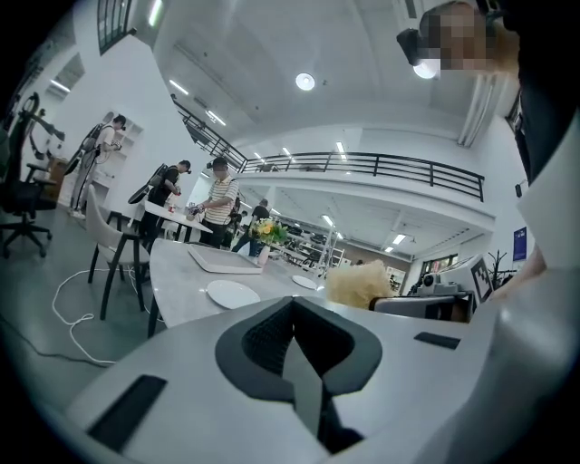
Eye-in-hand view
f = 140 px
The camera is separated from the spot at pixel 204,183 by 4.74 m.
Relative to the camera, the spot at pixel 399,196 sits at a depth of 2.35 m.
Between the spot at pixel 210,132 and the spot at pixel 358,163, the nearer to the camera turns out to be the spot at pixel 358,163.
